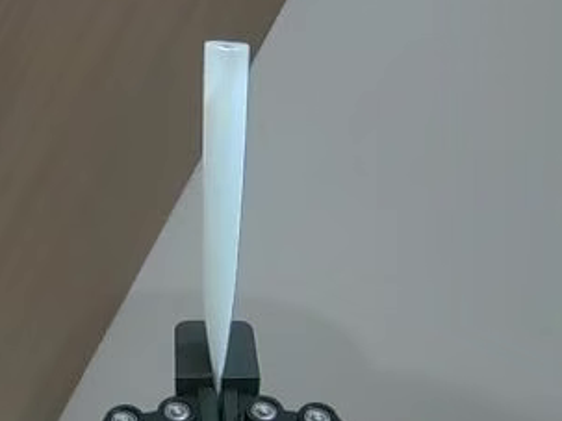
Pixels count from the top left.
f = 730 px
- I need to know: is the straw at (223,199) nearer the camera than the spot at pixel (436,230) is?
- yes
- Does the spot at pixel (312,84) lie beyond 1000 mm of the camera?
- no
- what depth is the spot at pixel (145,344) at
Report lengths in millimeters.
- 721 mm
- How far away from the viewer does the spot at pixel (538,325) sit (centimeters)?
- 64.4 cm
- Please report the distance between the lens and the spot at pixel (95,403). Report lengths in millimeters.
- 725 mm
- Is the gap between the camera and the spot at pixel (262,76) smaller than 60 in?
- yes
